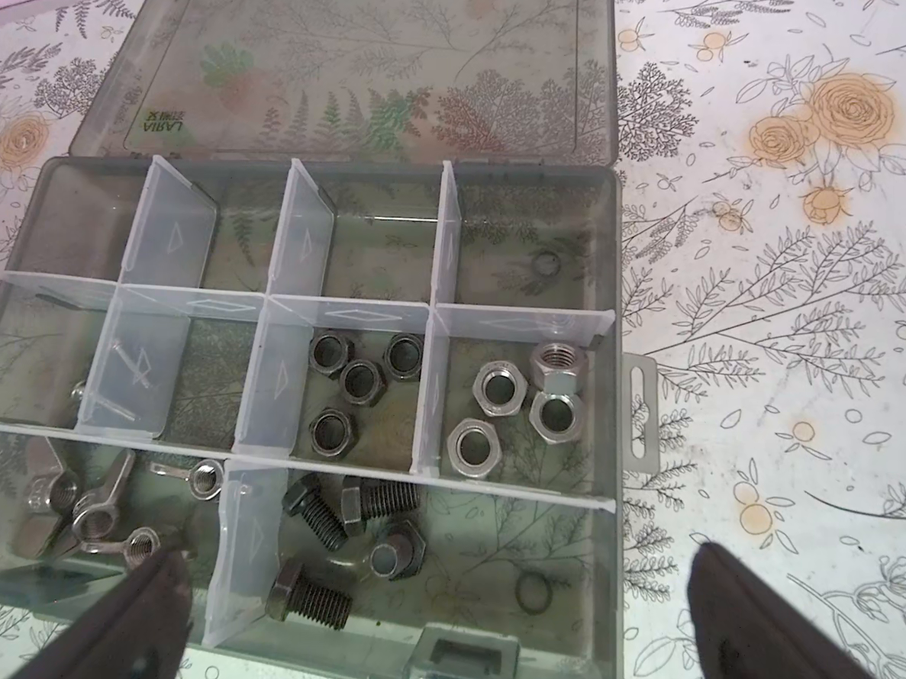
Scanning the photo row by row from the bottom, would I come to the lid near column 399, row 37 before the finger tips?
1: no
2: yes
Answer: 1
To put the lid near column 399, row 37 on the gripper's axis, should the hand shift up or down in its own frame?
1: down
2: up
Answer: 2
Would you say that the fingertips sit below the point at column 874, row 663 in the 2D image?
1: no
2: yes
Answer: 1
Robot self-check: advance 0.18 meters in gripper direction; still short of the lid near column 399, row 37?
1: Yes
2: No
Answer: 1
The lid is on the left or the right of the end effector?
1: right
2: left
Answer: 2
